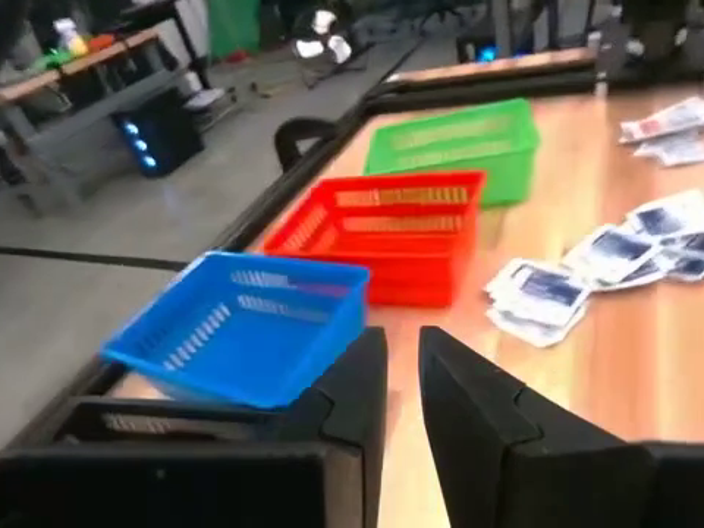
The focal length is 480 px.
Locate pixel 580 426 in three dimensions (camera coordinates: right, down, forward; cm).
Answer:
(3.0, 2.1, 6.2)

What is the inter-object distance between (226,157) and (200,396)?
326.5 centimetres

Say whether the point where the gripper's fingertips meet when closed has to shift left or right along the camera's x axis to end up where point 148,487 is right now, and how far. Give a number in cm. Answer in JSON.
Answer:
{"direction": "left", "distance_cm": 2.7}

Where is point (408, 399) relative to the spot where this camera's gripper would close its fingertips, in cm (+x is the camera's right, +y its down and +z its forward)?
(2.2, 6.3, 17.9)

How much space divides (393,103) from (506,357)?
49.6cm

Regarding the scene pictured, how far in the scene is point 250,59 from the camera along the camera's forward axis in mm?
5296

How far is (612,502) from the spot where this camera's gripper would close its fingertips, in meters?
0.071

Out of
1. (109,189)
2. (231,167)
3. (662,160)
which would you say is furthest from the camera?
(109,189)

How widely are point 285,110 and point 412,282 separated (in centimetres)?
375.0

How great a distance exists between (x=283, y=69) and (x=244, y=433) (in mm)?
4958

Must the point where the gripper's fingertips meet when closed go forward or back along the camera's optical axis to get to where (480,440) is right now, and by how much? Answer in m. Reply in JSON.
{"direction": "back", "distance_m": 0.042}

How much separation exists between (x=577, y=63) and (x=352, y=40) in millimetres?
3764

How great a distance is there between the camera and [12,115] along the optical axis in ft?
9.854

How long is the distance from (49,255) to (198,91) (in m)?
2.111

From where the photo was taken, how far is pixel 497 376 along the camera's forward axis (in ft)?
0.257

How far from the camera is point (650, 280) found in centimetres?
30.4

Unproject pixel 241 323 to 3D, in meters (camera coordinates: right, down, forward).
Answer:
(-0.090, 0.048, 0.386)

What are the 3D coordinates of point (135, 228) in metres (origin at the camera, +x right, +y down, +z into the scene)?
(-1.263, -0.209, 2.791)

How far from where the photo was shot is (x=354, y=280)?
31.7cm

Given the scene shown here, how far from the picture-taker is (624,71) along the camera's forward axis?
543mm

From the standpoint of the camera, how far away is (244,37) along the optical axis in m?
5.118

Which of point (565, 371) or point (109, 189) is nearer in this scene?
point (565, 371)

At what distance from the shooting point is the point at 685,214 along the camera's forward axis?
34.4cm

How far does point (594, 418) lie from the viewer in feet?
0.804

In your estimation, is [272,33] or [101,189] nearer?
[101,189]

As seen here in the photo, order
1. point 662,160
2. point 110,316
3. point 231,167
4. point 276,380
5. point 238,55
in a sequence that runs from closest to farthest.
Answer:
point 276,380, point 662,160, point 110,316, point 231,167, point 238,55
